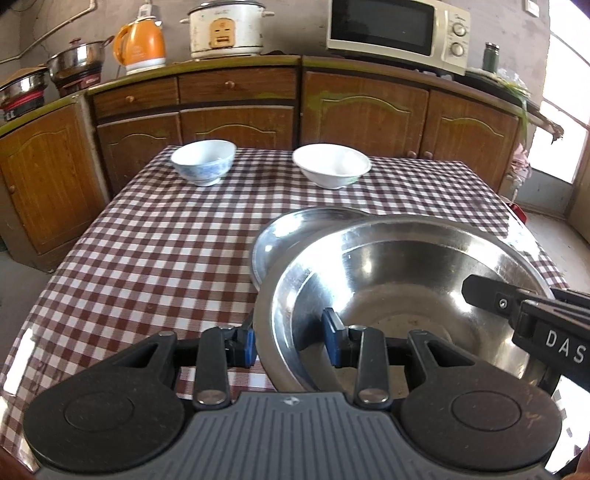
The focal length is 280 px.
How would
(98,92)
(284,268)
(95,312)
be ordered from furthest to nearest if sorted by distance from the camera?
(98,92)
(95,312)
(284,268)

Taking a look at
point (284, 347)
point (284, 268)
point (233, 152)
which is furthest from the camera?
point (233, 152)

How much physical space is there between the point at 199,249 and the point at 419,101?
28.44 inches

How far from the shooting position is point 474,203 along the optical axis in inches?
20.24

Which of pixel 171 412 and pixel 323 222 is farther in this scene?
pixel 323 222

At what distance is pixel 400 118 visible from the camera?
69.9 centimetres

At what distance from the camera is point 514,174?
33.90 inches

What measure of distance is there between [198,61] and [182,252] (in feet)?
2.073

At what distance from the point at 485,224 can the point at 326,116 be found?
522 mm

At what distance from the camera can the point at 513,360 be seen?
0.110m

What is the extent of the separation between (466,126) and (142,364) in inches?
37.38

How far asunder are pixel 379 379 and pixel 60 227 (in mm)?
1236

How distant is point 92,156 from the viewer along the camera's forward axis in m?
0.799

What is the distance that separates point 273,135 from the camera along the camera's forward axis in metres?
0.788

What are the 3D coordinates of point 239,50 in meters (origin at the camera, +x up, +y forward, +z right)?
(0.655, 0.710, -0.176)

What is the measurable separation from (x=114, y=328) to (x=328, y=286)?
0.257m

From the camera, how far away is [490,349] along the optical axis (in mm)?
128

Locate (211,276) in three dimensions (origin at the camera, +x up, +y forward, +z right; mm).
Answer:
(-32, 338, -104)

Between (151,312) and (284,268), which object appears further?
(151,312)

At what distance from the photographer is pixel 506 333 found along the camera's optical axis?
4.83 inches

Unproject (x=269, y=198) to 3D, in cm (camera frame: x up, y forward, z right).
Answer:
(9.5, 48.0, -4.1)

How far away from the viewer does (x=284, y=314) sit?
0.136m
